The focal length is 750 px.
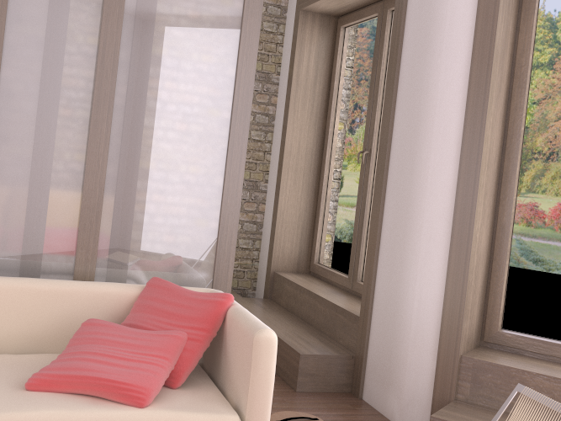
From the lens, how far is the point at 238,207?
386cm

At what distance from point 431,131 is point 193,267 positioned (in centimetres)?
154

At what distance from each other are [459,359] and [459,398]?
21 cm

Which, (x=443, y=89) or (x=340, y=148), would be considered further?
(x=340, y=148)

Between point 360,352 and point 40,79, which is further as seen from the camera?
point 360,352

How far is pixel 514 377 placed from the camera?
396 cm

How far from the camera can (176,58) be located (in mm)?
3700

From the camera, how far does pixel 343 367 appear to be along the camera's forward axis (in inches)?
189

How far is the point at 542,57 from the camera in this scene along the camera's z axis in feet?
13.9

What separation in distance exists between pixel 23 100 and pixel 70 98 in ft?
0.72

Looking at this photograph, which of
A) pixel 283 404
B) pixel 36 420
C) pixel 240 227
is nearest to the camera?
pixel 36 420

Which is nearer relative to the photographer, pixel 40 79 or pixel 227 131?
pixel 40 79

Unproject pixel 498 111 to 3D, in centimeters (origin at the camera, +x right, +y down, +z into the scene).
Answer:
(122, -55, 418)

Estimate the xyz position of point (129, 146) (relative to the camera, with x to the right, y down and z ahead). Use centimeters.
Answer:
(-75, -31, 367)

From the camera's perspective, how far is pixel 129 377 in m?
2.82

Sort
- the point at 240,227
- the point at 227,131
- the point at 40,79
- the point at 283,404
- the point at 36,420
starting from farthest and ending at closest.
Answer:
the point at 240,227
the point at 283,404
the point at 227,131
the point at 40,79
the point at 36,420

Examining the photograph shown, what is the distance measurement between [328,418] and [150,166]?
177cm

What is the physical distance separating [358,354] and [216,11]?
2.33 m

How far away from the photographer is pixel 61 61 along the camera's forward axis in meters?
3.57

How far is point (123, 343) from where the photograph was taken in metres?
3.04

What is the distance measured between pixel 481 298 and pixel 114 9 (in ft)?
8.42

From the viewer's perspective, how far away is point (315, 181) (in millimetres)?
6578

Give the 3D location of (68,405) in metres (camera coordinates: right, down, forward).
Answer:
(-0.76, 0.70, 2.71)
